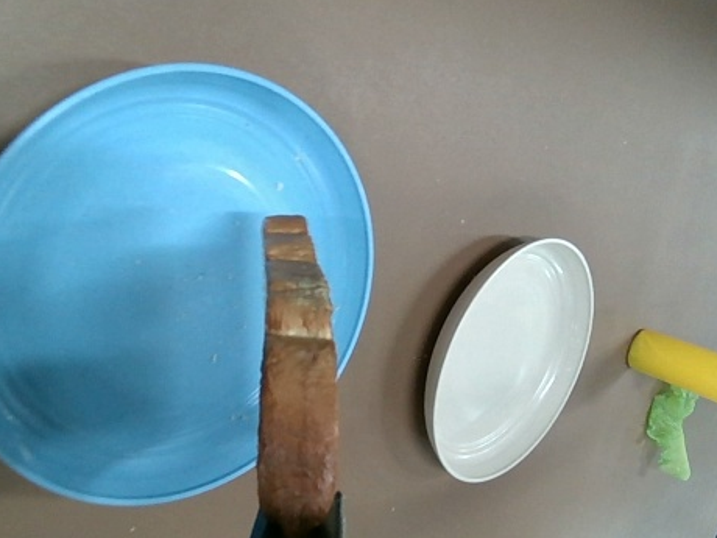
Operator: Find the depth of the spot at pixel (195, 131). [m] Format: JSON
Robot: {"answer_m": 0.257}
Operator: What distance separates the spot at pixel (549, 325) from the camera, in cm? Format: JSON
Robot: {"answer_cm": 51.5}
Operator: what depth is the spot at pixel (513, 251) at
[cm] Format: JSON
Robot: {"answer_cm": 42.6}
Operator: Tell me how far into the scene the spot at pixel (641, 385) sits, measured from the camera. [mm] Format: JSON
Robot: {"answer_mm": 732}
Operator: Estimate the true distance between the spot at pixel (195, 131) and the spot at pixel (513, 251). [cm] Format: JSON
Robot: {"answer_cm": 24.9}
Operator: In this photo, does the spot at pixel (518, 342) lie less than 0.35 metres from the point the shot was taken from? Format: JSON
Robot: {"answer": false}
